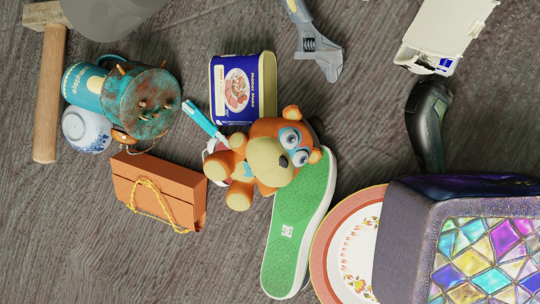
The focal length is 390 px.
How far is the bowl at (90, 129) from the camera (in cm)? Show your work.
Endpoints: (61, 123), (112, 139)
Physical size ≈ 10.3 cm
Size in the image = √((112 - 61)² + (139 - 123)²) = 53 px
Depth = focal length × physical size / size in the image = 390 × 10.3 / 53 = 75.8 cm
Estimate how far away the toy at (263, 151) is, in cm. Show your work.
Endpoints: (226, 193), (323, 126)
Physical size ≈ 16.9 cm
Size in the image = √((323 - 226)² + (193 - 126)²) = 118 px
Depth = focal length × physical size / size in the image = 390 × 16.9 / 118 = 55.9 cm
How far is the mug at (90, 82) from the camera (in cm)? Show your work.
Endpoints: (111, 54), (86, 109)
Physical size ≈ 10.8 cm
Size in the image = √((111 - 86)² + (109 - 54)²) = 60 px
Depth = focal length × physical size / size in the image = 390 × 10.8 / 60 = 70.2 cm
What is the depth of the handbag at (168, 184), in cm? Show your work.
Endpoints: (112, 170), (206, 204)
Physical size ≈ 17.8 cm
Size in the image = √((206 - 112)² + (204 - 170)²) = 100 px
Depth = focal length × physical size / size in the image = 390 × 17.8 / 100 = 69.4 cm
